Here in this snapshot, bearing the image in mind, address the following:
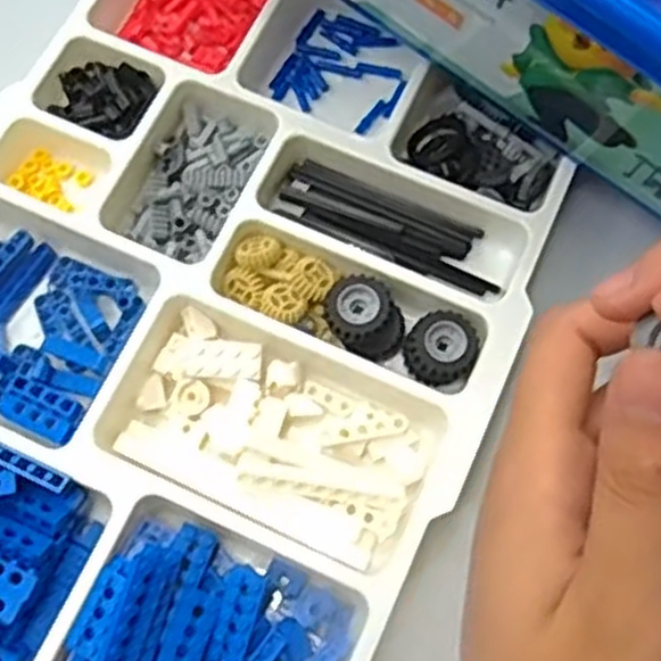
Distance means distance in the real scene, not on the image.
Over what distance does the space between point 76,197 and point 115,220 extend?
1.38 inches

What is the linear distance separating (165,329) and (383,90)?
16.6cm

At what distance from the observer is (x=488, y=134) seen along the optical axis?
0.434 metres

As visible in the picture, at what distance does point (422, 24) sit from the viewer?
383 millimetres

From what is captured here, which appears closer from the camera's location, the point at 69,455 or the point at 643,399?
the point at 643,399

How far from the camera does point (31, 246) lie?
16.53 inches

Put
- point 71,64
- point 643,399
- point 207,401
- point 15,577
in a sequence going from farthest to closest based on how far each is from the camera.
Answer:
point 71,64 > point 207,401 > point 15,577 > point 643,399

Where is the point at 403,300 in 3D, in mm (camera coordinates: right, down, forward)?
(33, -13, 397)

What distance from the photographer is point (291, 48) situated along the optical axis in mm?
458

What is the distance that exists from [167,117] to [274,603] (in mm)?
226

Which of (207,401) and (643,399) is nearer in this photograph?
(643,399)

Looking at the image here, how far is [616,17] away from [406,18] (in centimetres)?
12.5

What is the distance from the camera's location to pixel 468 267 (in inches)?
16.16

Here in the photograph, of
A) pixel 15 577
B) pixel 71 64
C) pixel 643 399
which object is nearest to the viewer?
pixel 643 399

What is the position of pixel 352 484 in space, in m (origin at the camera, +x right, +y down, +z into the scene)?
(0.009, 0.064, 0.371)

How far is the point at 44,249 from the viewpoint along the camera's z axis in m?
0.421

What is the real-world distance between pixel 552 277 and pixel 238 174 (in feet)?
0.503

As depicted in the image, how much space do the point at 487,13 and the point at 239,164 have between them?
5.42 inches

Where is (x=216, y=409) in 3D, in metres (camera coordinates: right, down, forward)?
(-0.049, 0.034, 0.390)

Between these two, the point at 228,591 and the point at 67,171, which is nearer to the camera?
the point at 228,591

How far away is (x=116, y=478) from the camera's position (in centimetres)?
36.4

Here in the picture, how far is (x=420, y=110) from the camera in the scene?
0.445 m

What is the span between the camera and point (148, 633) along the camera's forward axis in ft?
1.137
